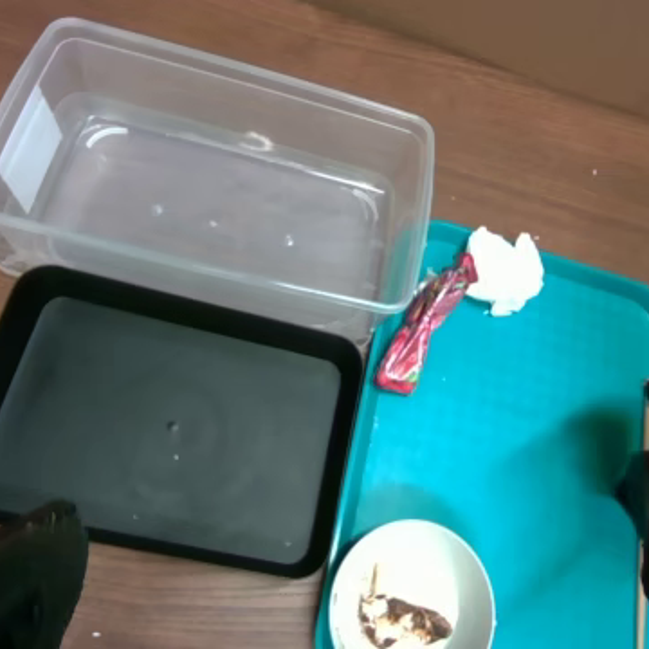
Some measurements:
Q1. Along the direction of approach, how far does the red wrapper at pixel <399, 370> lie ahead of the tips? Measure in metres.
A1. 0.358 m more.

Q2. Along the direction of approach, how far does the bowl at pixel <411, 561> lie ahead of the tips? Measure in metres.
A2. 0.250 m more.

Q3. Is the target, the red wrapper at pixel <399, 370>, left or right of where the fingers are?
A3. Right, no doubt.

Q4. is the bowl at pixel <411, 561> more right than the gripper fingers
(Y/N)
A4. Y

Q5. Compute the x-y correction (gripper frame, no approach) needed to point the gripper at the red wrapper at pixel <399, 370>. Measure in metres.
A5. Shift 0.027 m right and 0.180 m down.

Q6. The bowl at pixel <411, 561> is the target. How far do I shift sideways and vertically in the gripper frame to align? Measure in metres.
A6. Move the gripper 0.034 m right and 0.284 m down.

